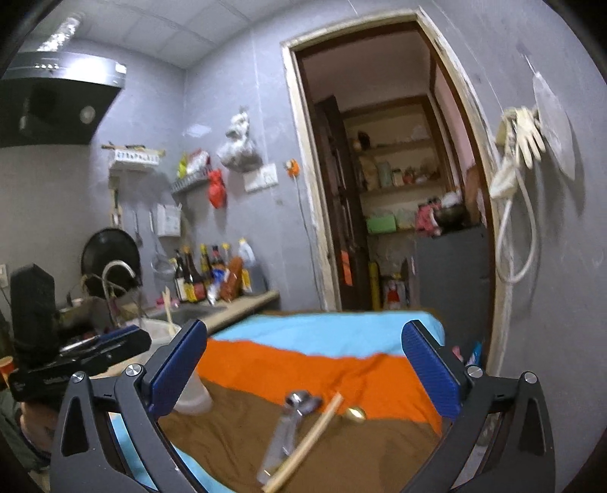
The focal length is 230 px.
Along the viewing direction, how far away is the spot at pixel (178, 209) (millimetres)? about 1094 millimetres
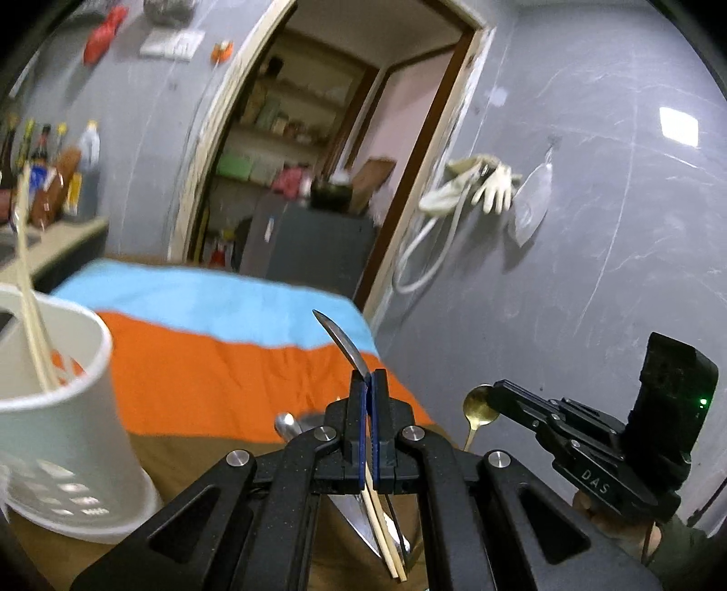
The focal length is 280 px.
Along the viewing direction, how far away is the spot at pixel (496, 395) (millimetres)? about 165 millimetres
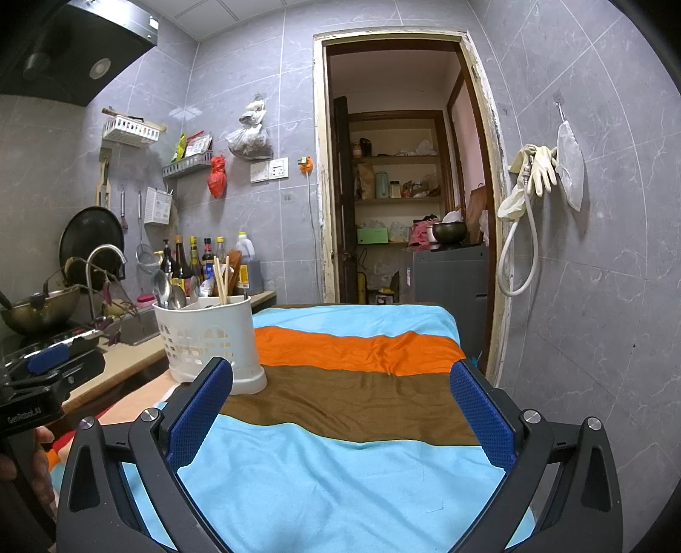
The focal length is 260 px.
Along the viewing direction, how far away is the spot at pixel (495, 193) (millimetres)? about 880 millimetres
